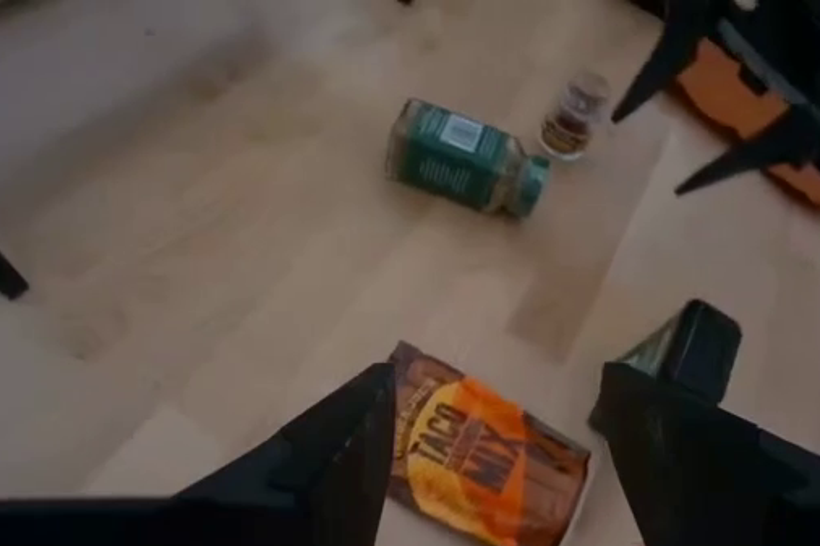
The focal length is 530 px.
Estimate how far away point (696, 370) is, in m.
0.249
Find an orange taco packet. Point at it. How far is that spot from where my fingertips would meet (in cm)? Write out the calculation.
Where the fingertips would meet: at (501, 388), depth ≈ 11.0 cm
Orange taco packet: at (490, 472), depth ≈ 26.4 cm
Forward = object depth - fingertip depth = 26.4 - 11.0 = 15.4 cm
Right of the fingertips ≈ 0.9 cm
Down from the fingertips ≈ 6.9 cm
Distance = √(forward² + right² + down²) = √(15.4² + 0.9² + 6.9²) = 16.9 cm
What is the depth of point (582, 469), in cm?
27.6
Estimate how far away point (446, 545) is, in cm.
25.9
